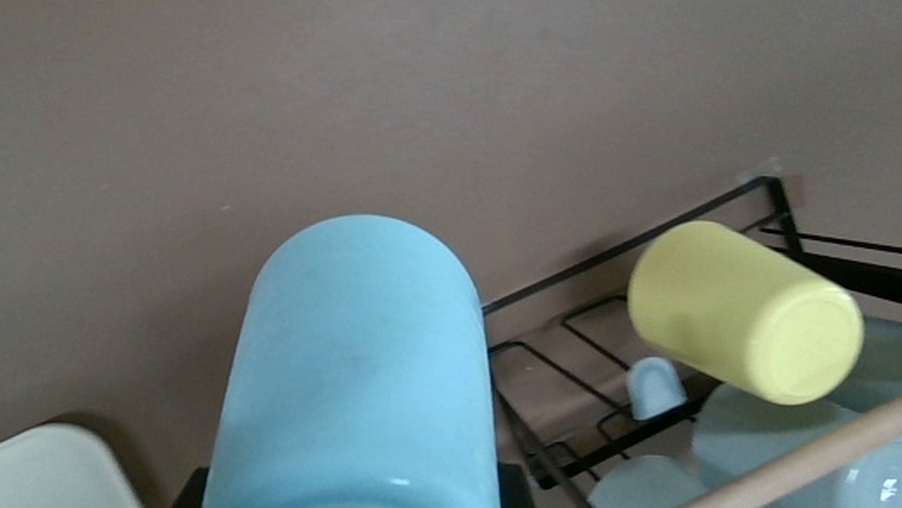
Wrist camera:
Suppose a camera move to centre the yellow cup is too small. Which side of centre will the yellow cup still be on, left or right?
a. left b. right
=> b
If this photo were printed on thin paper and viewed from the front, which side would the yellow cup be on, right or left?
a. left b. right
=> b
